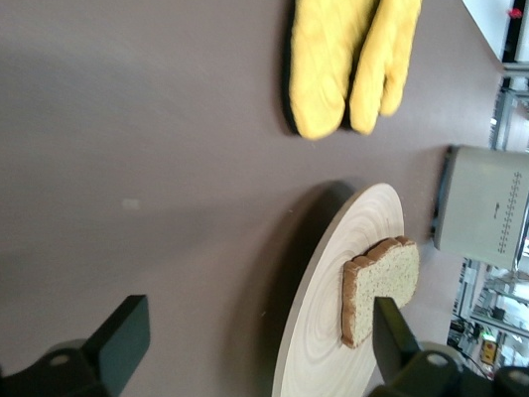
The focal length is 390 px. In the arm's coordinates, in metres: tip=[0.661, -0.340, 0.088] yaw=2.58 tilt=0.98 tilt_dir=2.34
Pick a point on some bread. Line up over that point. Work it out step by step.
Bread: at (386, 271)
Where the gripper would land: (125, 258)
Gap right in the picture ≈ 0.330 m
Gap up in the picture ≈ -0.159 m
Picture right, in the arm's axes = (cos(yaw), sin(yaw)) = (cos(2.58), sin(2.58)) = (-0.846, 0.533)
Picture up, in the arm's axes = (-sin(yaw), cos(yaw)) = (-0.533, -0.846)
Move = gap right × picture right + gap up × picture up = 0.330 × (-0.846, 0.533) + (-0.159) × (-0.533, -0.846) = (-0.194, 0.310) m
Target = tip + move = (0.661, -0.340) + (-0.194, 0.310) = (0.467, -0.030) m
Distance to move = √((-0.194)² + 0.310²) = 0.366 m
Lined up to begin with (within 0.02 m)? 0.366 ≥ 0.02, so no
